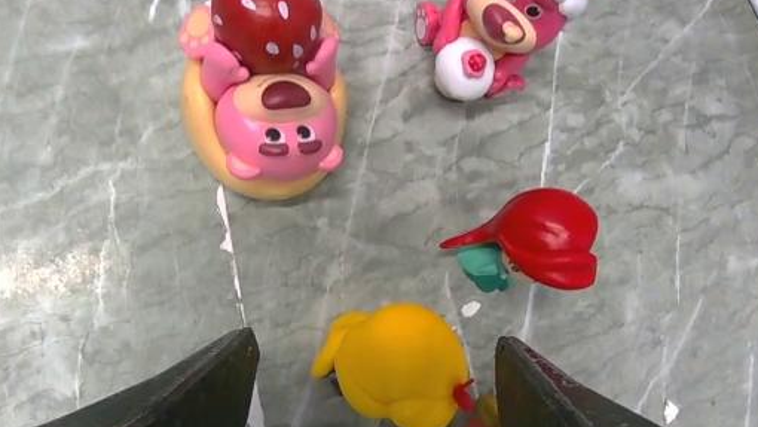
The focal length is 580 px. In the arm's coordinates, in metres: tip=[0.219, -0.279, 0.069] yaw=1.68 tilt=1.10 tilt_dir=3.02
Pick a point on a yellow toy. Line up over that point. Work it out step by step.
Yellow toy: pixel (396, 366)
Going straight down, the gripper lands at: (349, 350)
Error right in the image ~ 0.009 m
Error up in the image ~ -0.004 m
Image right, in the arm's axes = (cos(yaw), sin(yaw)) = (cos(1.68), sin(1.68)) = (-0.109, 0.994)
Image up, in the arm's axes = (-sin(yaw), cos(yaw)) = (-0.994, -0.109)
Move = error right * image right + error up * image up = 0.009 * (-0.109, 0.994) + (-0.004) * (-0.994, -0.109) = (0.003, 0.009) m
Target = tip + move = (0.219, -0.279) + (0.003, 0.009) = (0.222, -0.270) m
Length of the move = sqrt(0.003**2 + 0.009**2) = 0.009 m
Already lined up (within 0.02 m)? 0.009 < 0.02, so yes
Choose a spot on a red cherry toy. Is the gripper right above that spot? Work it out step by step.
Red cherry toy: pixel (540, 237)
Going straight down, the gripper lands at: (349, 350)
Error right in the image ~ 0.058 m
Error up in the image ~ 0.037 m
Image right, in the arm's axes = (cos(yaw), sin(yaw)) = (cos(1.68), sin(1.68)) = (-0.109, 0.994)
Image up, in the arm's axes = (-sin(yaw), cos(yaw)) = (-0.994, -0.109)
Move = error right * image right + error up * image up = 0.058 * (-0.109, 0.994) + 0.037 * (-0.994, -0.109) = (-0.043, 0.054) m
Target = tip + move = (0.219, -0.279) + (-0.043, 0.054) = (0.176, -0.225) m
Length of the move = sqrt((-0.043)**2 + 0.054**2) = 0.069 m
Lined up (within 0.02 m)? 0.069 >= 0.02, so no
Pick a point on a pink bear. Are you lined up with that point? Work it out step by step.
Pink bear: pixel (506, 15)
Going straight down, the gripper lands at: (349, 350)
Error right in the image ~ 0.046 m
Error up in the image ~ 0.111 m
Image right, in the arm's axes = (cos(yaw), sin(yaw)) = (cos(1.68), sin(1.68)) = (-0.109, 0.994)
Image up, in the arm's axes = (-sin(yaw), cos(yaw)) = (-0.994, -0.109)
Move = error right * image right + error up * image up = 0.046 * (-0.109, 0.994) + 0.111 * (-0.994, -0.109) = (-0.115, 0.034) m
Target = tip + move = (0.219, -0.279) + (-0.115, 0.034) = (0.104, -0.245) m
Length of the move = sqrt((-0.115)**2 + 0.034**2) = 0.120 m
Lined up (within 0.02 m)? 0.120 >= 0.02, so no
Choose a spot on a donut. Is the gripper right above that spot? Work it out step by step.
Donut: pixel (268, 84)
Going straight down, the gripper lands at: (349, 350)
Error right in the image ~ -0.028 m
Error up in the image ~ 0.075 m
Image right, in the arm's axes = (cos(yaw), sin(yaw)) = (cos(1.68), sin(1.68)) = (-0.109, 0.994)
Image up, in the arm's axes = (-sin(yaw), cos(yaw)) = (-0.994, -0.109)
Move = error right * image right + error up * image up = -0.028 * (-0.109, 0.994) + 0.075 * (-0.994, -0.109) = (-0.071, -0.036) m
Target = tip + move = (0.219, -0.279) + (-0.071, -0.036) = (0.148, -0.315) m
Length of the move = sqrt((-0.071)**2 + (-0.036)**2) = 0.080 m
Lined up (within 0.02 m)? 0.080 >= 0.02, so no
